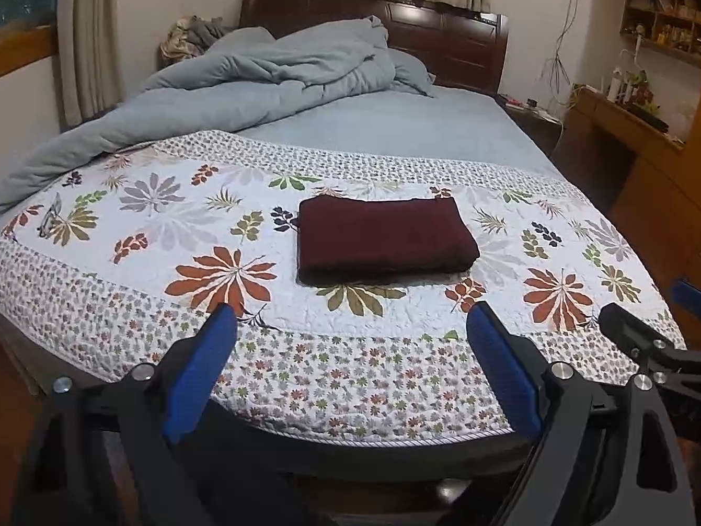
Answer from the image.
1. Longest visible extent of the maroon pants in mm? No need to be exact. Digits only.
319
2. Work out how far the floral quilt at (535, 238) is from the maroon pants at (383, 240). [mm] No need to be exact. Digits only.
378
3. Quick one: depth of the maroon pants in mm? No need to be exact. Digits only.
561
